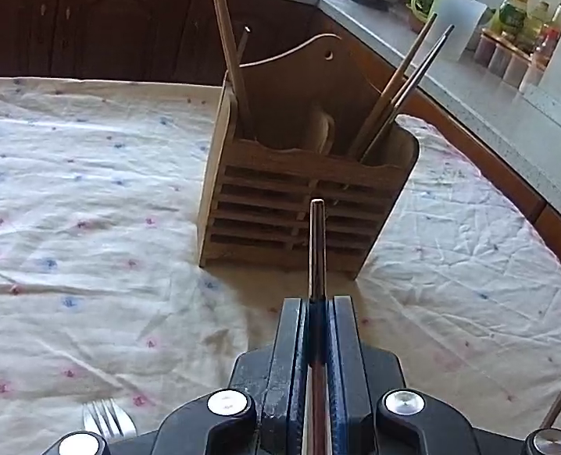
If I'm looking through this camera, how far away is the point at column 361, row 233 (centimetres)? 39.0
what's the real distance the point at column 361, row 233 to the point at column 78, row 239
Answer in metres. 0.227
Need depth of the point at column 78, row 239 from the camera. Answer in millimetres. 359
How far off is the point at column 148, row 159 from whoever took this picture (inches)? 18.5
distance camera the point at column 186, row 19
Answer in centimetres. 117.6
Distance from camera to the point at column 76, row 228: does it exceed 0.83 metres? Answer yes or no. no
